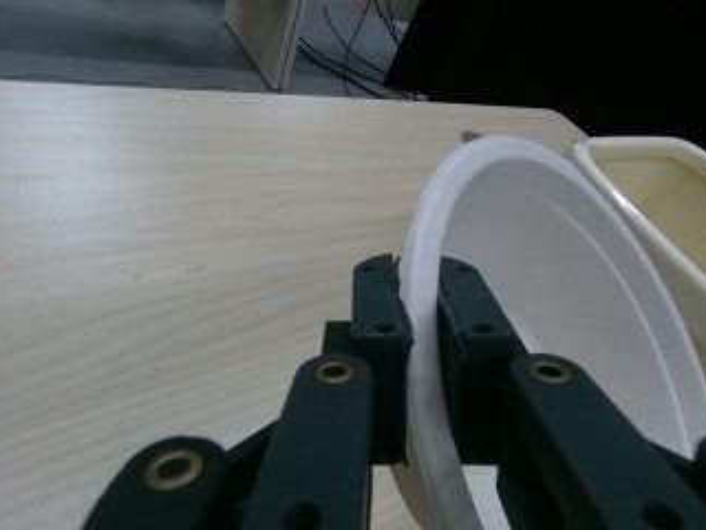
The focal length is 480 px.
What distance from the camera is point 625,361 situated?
7.16 inches

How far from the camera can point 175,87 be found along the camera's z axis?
1.577 metres

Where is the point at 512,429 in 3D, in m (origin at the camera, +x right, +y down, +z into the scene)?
(0.024, 0.025, 0.071)

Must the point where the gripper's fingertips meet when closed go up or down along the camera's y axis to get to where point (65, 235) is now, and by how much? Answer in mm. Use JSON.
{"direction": "up", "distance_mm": 25}

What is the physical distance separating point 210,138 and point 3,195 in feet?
0.489

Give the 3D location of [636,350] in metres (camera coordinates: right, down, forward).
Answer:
(0.111, 0.033, 0.181)

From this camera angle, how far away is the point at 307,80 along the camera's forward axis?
6.015 ft

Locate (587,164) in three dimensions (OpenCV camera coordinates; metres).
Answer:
(0.106, -0.045, 0.209)

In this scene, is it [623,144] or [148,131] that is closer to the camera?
[623,144]

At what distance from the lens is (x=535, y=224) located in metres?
0.182

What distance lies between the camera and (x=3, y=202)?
0.284m

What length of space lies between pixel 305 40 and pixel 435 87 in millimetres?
723

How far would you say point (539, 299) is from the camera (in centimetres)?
18.7

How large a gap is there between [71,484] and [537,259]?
0.209 meters

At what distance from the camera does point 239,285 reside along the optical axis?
296 millimetres

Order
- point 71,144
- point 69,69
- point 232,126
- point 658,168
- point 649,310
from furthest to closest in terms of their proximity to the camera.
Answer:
point 69,69 > point 232,126 > point 71,144 > point 658,168 > point 649,310

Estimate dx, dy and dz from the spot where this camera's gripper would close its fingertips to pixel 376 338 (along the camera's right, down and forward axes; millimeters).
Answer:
(-11, 4, -35)

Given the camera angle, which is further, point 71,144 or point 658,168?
point 71,144

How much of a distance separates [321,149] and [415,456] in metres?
0.376

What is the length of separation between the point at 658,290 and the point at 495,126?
45.6 cm

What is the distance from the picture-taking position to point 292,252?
1.081 feet

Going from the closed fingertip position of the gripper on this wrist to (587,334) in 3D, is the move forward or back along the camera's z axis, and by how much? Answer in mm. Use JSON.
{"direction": "forward", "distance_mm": 73}

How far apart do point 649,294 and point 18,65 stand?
5.683ft

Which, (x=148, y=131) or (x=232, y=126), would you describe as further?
(x=232, y=126)

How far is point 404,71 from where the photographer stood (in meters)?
1.671

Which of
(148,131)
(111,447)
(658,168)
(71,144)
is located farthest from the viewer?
(148,131)

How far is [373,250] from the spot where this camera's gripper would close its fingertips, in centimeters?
24.6
